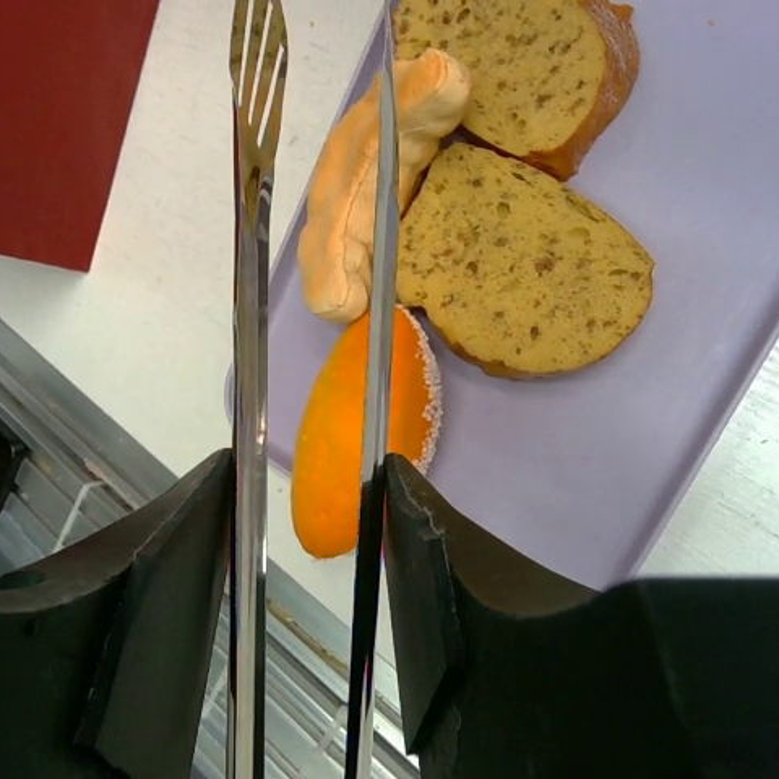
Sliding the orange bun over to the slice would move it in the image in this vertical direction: up.
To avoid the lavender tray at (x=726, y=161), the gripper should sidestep left.
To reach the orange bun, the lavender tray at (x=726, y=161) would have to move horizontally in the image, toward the left.
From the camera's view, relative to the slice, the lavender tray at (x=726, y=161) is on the right.
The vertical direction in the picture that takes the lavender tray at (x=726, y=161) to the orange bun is down.
